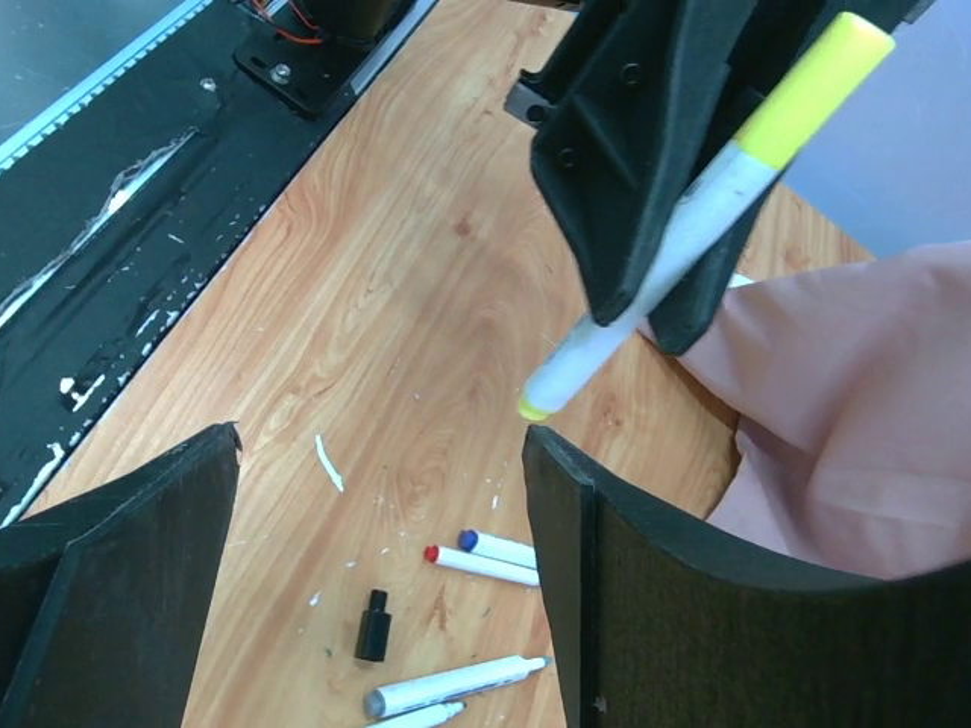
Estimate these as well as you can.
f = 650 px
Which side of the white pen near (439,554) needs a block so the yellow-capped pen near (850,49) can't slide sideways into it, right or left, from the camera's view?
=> Right.
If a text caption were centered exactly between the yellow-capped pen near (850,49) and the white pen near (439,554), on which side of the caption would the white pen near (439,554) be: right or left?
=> Left.
